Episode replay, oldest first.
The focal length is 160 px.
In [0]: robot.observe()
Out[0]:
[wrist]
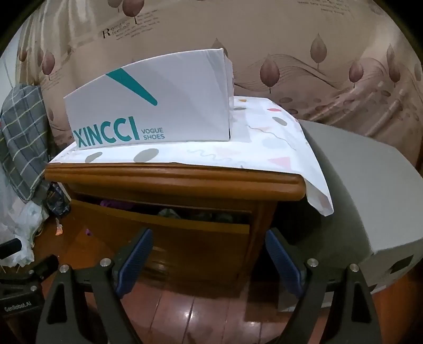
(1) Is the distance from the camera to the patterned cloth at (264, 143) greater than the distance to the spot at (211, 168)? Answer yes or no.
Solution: yes
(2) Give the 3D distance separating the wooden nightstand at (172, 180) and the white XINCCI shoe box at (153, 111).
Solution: 3.7 inches
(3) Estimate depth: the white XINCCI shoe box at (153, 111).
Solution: 7.1 inches
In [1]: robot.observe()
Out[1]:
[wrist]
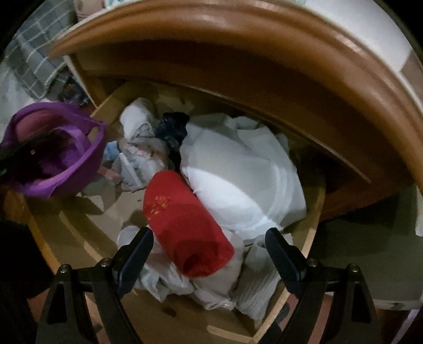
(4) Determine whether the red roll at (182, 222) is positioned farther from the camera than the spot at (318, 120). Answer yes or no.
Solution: yes
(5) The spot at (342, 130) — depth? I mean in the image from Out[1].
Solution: 2.9 inches
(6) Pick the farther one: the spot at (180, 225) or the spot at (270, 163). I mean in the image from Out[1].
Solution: the spot at (270, 163)
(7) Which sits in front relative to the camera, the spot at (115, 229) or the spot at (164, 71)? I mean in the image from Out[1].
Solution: the spot at (164, 71)
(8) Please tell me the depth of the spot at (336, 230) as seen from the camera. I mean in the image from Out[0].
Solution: 6.5 inches
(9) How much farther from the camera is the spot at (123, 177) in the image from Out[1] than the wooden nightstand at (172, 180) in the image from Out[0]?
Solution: 1.8 inches
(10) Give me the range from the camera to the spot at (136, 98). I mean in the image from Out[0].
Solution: 6.7 inches
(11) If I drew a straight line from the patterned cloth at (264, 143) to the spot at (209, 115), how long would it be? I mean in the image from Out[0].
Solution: 2.9 inches
